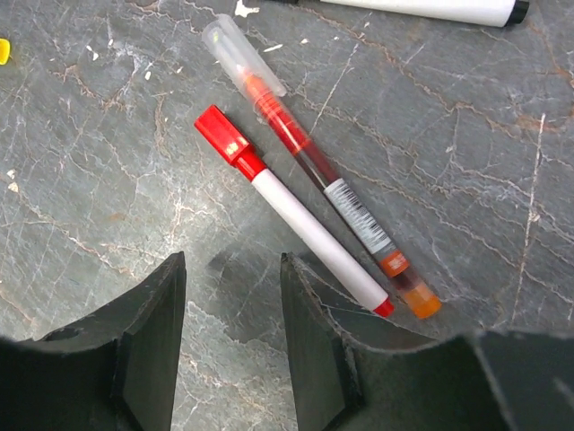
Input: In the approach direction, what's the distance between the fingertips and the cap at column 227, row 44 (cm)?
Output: 7.6 centimeters
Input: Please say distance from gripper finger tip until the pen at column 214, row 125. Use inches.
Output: 2.2 inches
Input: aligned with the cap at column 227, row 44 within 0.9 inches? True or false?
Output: false
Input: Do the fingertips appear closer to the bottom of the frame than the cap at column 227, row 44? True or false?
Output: true
